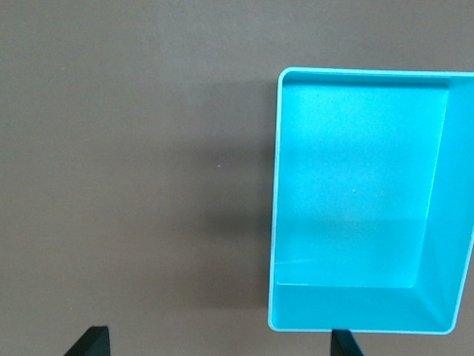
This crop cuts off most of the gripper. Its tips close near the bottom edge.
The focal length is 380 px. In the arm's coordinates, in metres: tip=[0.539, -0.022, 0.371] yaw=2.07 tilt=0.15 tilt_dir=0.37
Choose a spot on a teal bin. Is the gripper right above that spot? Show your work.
Teal bin: pixel (385, 151)
Spot straight below the gripper: (242, 173)
Gap right in the image ~ 0.195 m
Gap up in the image ~ 0.028 m
Image right, in the arm's axes = (cos(yaw), sin(yaw)) = (cos(2.07), sin(2.07)) = (-0.479, 0.878)
Image up, in the arm's axes = (-sin(yaw), cos(yaw)) = (-0.878, -0.479)
Move = gap right * image right + gap up * image up = 0.195 * (-0.479, 0.878) + 0.028 * (-0.878, -0.479) = (-0.118, 0.158) m
Goal = tip + move = (0.539, -0.022) + (-0.118, 0.158) = (0.421, 0.136) m
Length of the move = sqrt((-0.118)**2 + 0.158**2) = 0.197 m
Lined up (within 0.02 m)? 0.197 >= 0.02, so no
